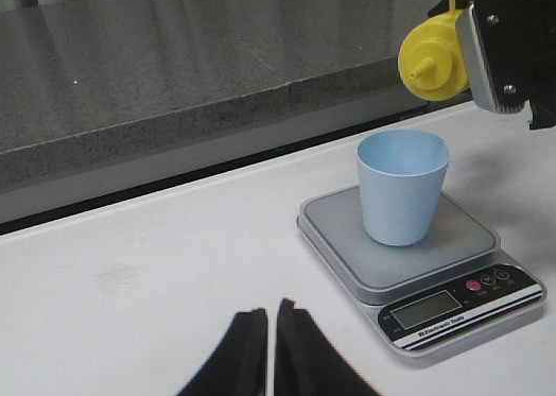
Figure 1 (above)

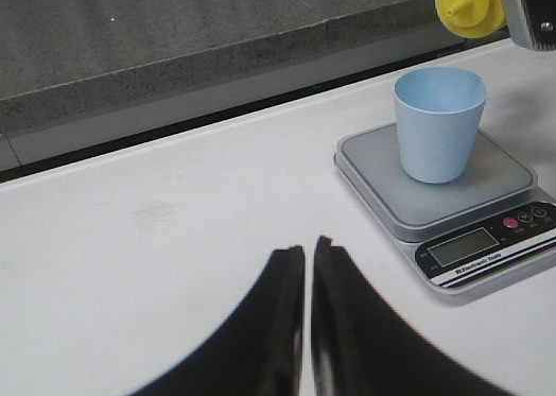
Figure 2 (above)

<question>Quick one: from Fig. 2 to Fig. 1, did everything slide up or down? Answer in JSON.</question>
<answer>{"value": "down"}</answer>
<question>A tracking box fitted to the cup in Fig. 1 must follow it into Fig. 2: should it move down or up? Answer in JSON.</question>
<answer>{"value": "up"}</answer>
